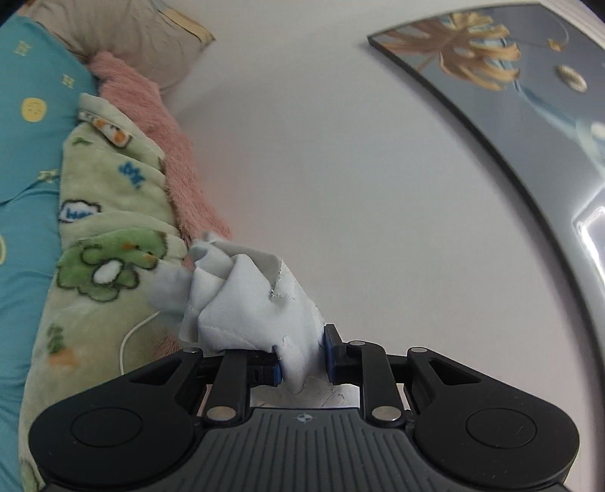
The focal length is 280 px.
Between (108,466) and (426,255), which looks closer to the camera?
(108,466)

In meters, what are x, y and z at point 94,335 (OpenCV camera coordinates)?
(-0.245, 0.083, 0.254)

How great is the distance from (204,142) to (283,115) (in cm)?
31.3

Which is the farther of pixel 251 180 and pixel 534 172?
pixel 251 180

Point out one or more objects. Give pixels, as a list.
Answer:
- white garment (250, 303)

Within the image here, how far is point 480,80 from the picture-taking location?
1.677 ft

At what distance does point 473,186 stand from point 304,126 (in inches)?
18.35

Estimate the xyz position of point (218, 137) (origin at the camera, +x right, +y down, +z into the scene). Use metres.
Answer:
(-0.289, -0.422, 0.848)

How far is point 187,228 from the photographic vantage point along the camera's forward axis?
0.47m

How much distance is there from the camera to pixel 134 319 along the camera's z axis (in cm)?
30.6

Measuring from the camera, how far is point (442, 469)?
4.0 cm

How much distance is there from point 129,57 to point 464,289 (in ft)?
3.50

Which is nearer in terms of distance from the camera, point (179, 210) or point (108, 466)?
point (108, 466)

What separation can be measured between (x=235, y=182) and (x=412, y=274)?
524 millimetres

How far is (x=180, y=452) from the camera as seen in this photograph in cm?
4.4

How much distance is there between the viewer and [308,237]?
0.60m

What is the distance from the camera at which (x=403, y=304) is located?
0.49 meters

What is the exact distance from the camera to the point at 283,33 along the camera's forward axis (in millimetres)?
869
